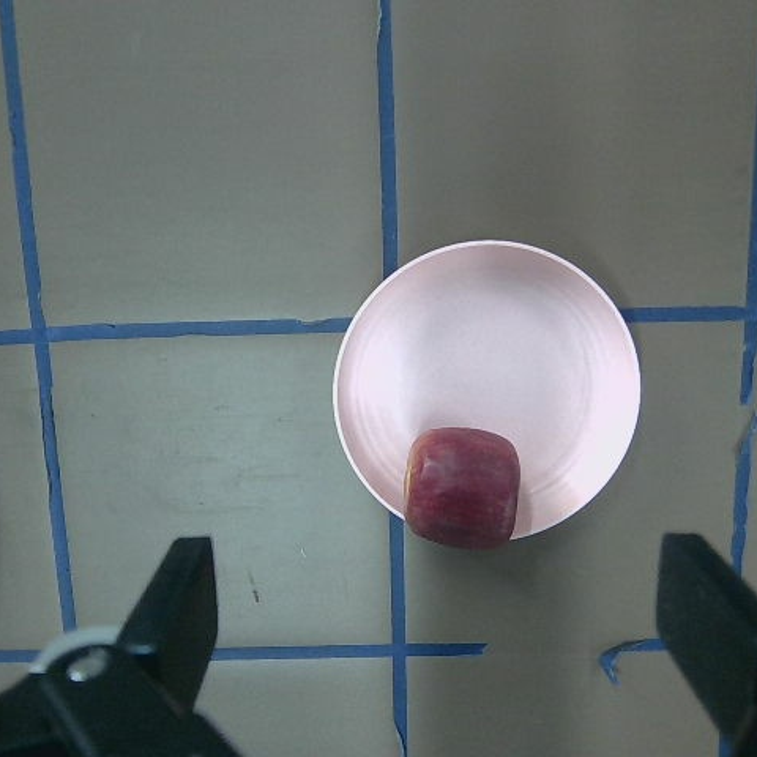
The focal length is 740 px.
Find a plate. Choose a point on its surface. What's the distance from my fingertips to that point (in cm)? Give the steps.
Where the fingertips would meet: at (435, 554), depth ≈ 15.9 cm
Plate: at (489, 335), depth ≈ 48.6 cm
Ahead = object depth - fingertip depth = 48.6 - 15.9 = 32.7 cm
Right of the fingertips ≈ 5.9 cm
Down from the fingertips ≈ -6.5 cm
Distance = sqrt(ahead^2 + right^2 + down^2) = sqrt(32.7^2 + 5.9^2 + (-6.5)^2) = 33.9 cm
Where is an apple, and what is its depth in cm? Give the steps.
Pixel: (461, 480)
Edge pixels: (454, 546), (469, 428)
Size in pixels = sqrt((469 - 454)^2 + (546 - 428)^2) = 119 px
Physical size ≈ 7.3 cm
Distance = focal length * physical size / size in pixels = 740 * 7.3 / 119 = 45.4 cm
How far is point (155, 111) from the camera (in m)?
0.468
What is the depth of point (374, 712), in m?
0.540
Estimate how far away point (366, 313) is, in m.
0.466
